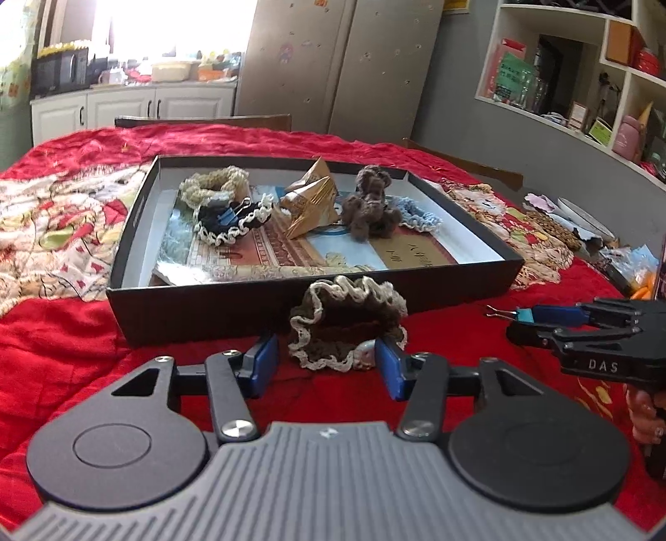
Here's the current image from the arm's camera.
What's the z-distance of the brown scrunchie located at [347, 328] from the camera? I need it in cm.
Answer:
18.1 cm
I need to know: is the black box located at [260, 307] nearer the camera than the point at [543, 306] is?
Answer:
yes
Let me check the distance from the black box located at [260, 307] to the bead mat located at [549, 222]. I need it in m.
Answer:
0.685 m
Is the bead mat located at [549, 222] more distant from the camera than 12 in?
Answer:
yes
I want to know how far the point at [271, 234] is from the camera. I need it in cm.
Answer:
25.9 cm
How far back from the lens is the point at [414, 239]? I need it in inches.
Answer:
12.0 in
